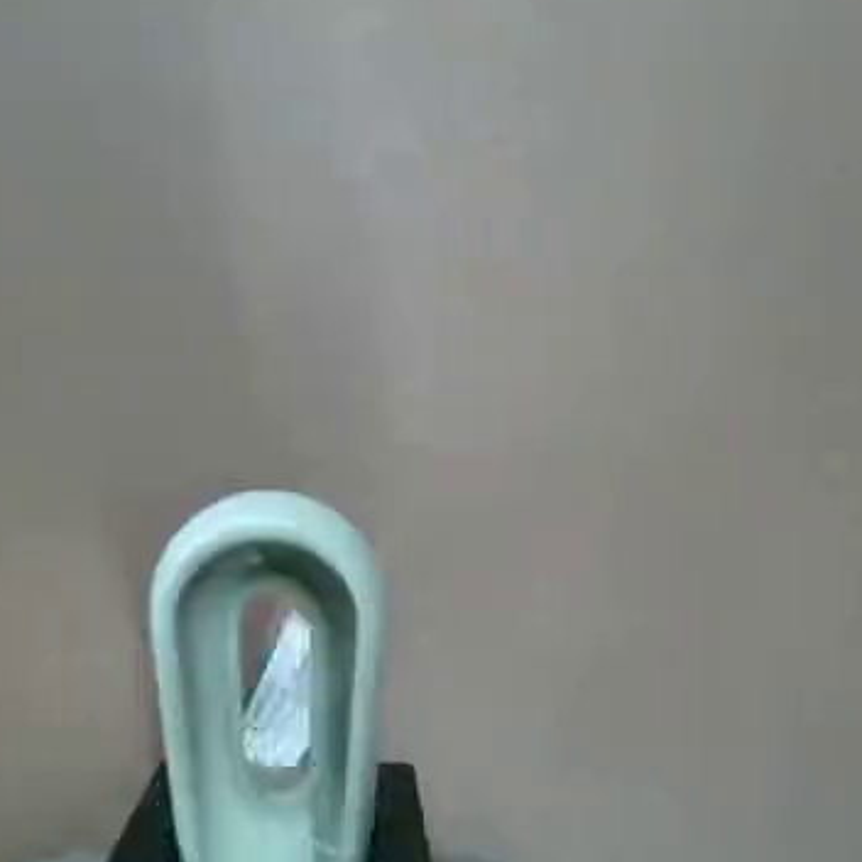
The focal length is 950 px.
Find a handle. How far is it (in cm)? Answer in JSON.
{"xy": [273, 841], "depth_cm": 13.9}
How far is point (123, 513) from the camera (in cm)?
22.5
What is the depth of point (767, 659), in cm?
23.7
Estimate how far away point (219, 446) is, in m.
0.226
